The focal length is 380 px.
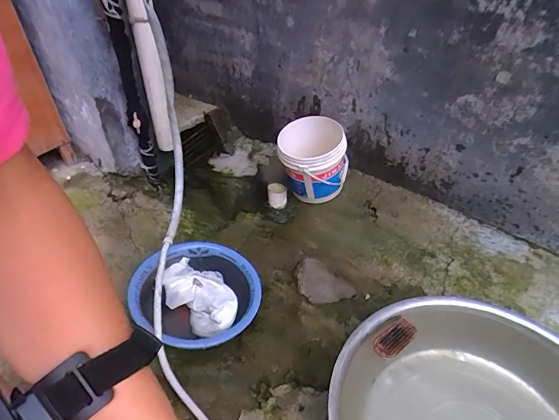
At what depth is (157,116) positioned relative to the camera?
137.8cm

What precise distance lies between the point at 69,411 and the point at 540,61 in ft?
4.071

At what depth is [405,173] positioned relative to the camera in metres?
1.468

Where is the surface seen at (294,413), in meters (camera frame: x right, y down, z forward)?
(0.037, 0.511, 0.951)

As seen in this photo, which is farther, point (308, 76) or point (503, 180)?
point (308, 76)

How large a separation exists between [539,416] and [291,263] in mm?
782

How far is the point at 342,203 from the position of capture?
61.58 inches

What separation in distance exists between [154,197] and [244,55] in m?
0.736

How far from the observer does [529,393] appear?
916 mm

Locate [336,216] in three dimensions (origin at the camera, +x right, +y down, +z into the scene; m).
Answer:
(0.224, 0.026, 1.498)

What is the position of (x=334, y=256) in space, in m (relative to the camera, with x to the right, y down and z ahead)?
(0.199, 0.167, 1.369)

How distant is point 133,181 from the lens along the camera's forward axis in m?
1.465

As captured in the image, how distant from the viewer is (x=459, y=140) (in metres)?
1.268

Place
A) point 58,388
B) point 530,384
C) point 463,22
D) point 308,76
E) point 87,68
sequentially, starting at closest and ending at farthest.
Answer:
point 58,388 → point 530,384 → point 463,22 → point 87,68 → point 308,76

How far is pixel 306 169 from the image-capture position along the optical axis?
140.2 centimetres

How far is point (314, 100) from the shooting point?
1567 millimetres

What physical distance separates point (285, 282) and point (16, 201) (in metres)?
1.096

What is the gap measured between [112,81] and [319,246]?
899mm

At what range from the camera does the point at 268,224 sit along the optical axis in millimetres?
1511

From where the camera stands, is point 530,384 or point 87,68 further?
point 87,68

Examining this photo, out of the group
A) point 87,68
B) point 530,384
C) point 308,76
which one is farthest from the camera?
point 308,76

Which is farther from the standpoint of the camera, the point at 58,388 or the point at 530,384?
the point at 530,384

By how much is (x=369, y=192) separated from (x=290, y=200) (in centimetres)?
31.9
